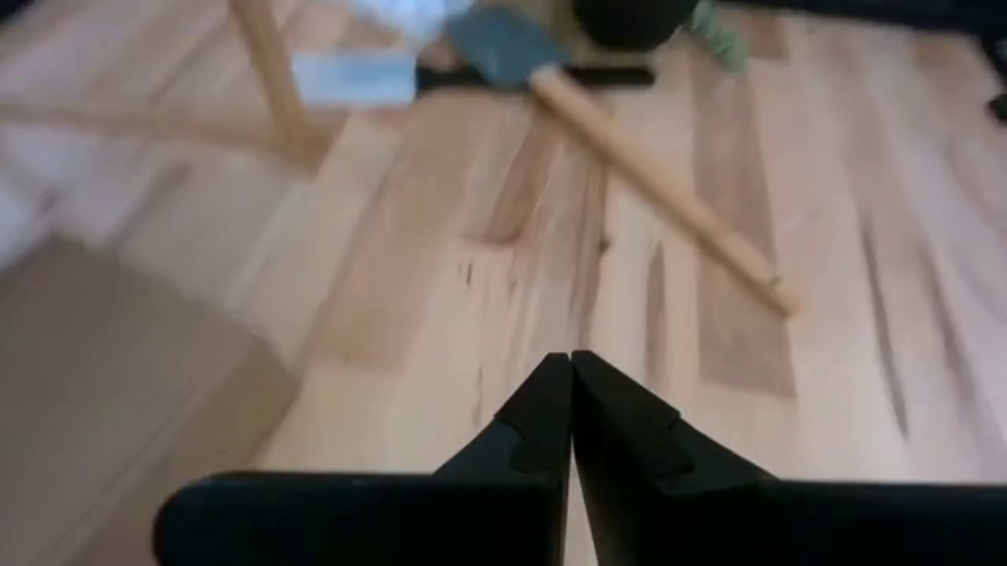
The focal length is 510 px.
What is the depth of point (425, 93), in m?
0.358
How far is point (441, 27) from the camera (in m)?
0.390
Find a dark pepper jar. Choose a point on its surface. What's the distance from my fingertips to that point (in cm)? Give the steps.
Where the fingertips would meet: at (555, 378), depth ~ 11.0 cm
Dark pepper jar: at (627, 24), depth ~ 36.4 cm
Ahead = object depth - fingertip depth = 36.4 - 11.0 = 25.4 cm
Right of the fingertips ~ 7.5 cm
Down from the fingertips ~ -21.0 cm
Total distance = sqrt(ahead**2 + right**2 + down**2) = sqrt(25.4**2 + 7.5**2 + (-21.0)**2) = 33.8 cm
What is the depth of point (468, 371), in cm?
23.7
